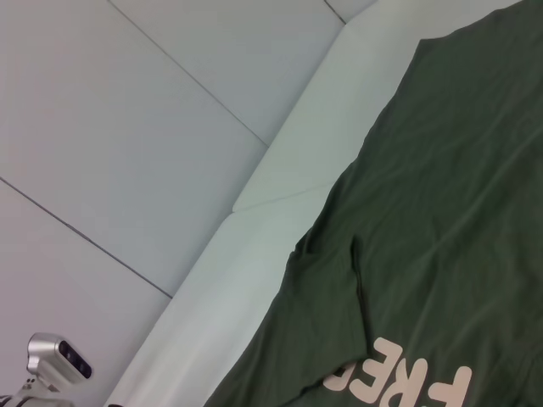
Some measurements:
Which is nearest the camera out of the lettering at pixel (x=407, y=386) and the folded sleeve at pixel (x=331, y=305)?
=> the lettering
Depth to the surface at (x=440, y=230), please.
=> 18.7 inches
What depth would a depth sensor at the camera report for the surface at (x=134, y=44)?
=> 40.1 inches
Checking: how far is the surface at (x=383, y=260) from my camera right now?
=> 20.3 inches
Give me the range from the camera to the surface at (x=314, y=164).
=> 33.6 inches
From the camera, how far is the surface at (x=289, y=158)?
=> 38.1 inches
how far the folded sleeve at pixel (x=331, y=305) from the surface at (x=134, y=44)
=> 28.6 inches
